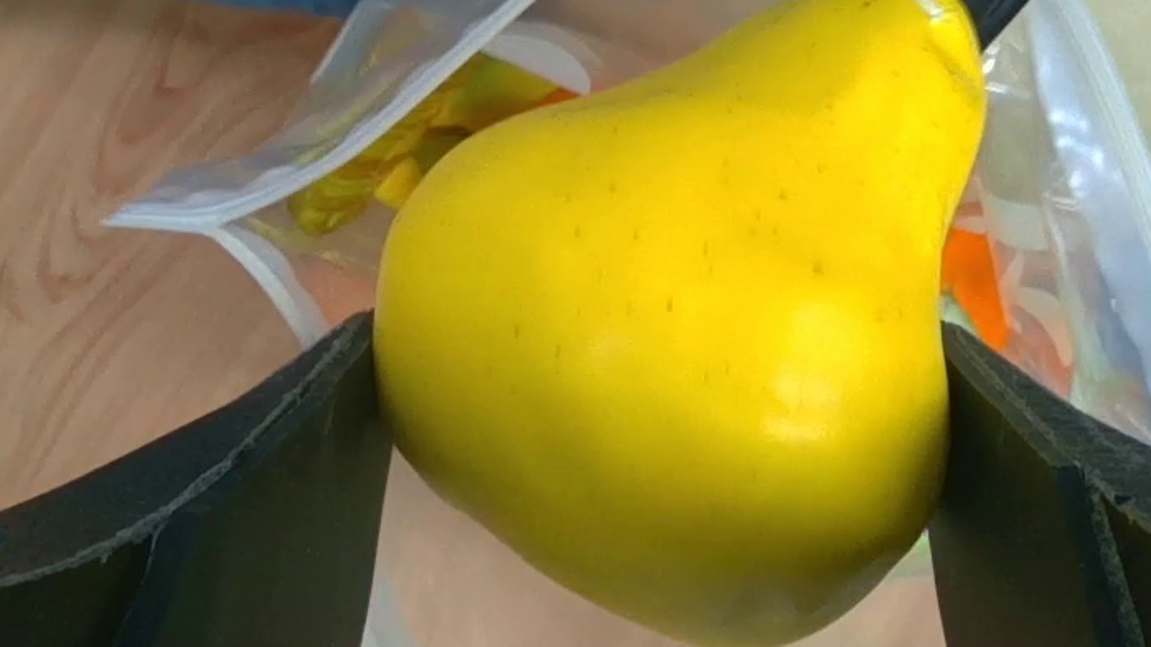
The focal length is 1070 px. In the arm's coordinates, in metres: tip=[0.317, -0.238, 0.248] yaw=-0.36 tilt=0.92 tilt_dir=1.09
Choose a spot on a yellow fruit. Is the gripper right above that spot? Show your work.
Yellow fruit: pixel (676, 319)
Spot straight below the gripper: (662, 353)
Error right in the picture ~ -0.004 m
Error up in the picture ~ 0.007 m
Picture right, in the arm's axes = (cos(yaw), sin(yaw)) = (cos(-0.36), sin(-0.36)) = (0.936, -0.352)
Picture up, in the arm's axes = (-sin(yaw), cos(yaw)) = (0.352, 0.936)
Move = error right * picture right + error up * picture up = -0.004 * (0.936, -0.352) + 0.007 * (0.352, 0.936) = (-0.001, 0.008) m
New position = tip + move = (0.317, -0.238) + (-0.001, 0.008) = (0.316, -0.230) m
Length of the move = sqrt((-0.001)**2 + 0.008**2) = 0.008 m
Lined up (within 0.02 m)? 0.008 < 0.02, so yes
